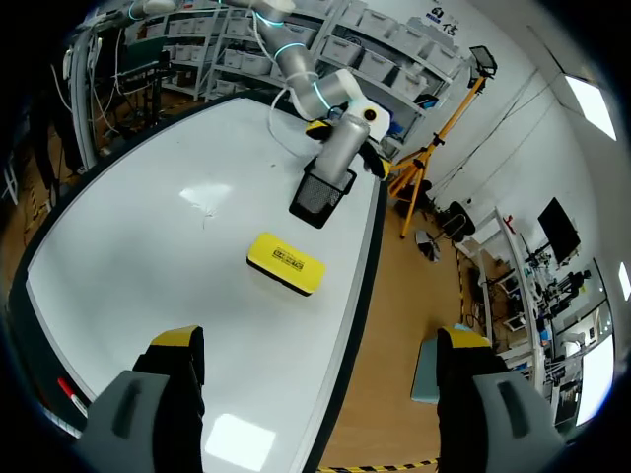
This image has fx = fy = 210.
- What is the maximum extent of the yellow eraser?
1) 193 millimetres 2) 108 millimetres
- 2
- Give me the range from the camera to the yellow eraser.
1) 192 millimetres 2) 283 millimetres 3) 613 millimetres 4) 416 millimetres
- 2
